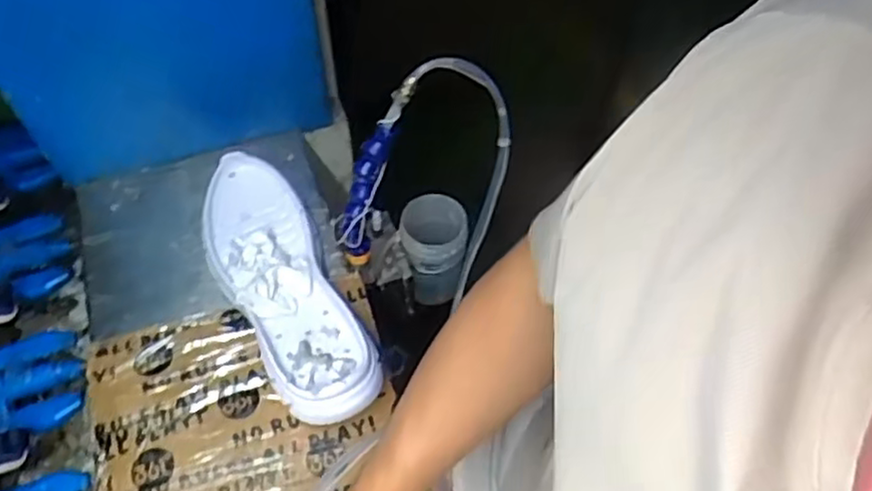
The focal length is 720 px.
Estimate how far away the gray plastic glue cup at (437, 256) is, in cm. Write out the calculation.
Endpoints: (433, 193), (433, 305)
True size ≈ 12.8 cm
Apparent size = 305 − 193 = 112 px
Distance = focal length × true size ÷ apparent size = 720 × 12.8 ÷ 112 = 82.3 cm
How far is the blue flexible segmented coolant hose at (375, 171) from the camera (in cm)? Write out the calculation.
Endpoints: (407, 78), (355, 266)
True size ≈ 17.4 cm
Apparent size = √((407 − 355)² + (266 − 78)²) = 195 px
Distance = focal length × true size ÷ apparent size = 720 × 17.4 ÷ 195 = 64.2 cm
